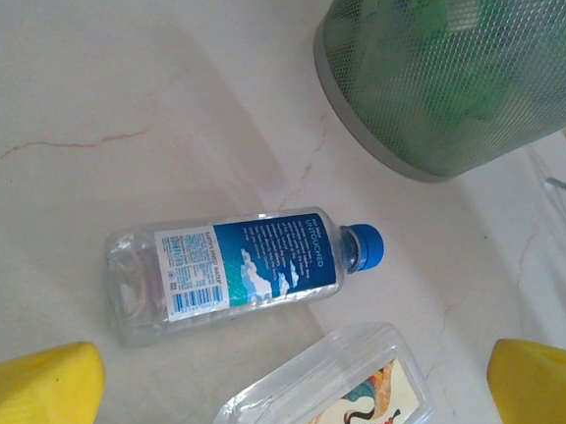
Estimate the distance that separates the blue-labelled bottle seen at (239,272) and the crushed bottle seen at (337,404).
0.075 m.
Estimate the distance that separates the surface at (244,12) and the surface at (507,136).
0.241 m.
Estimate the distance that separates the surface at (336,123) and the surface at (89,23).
0.198 m.
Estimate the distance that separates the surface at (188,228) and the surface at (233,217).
0.027 m.
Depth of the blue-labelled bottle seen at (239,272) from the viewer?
0.183 m.
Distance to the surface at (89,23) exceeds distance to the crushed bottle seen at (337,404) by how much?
0.082 m.
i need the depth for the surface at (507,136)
0.298 m.
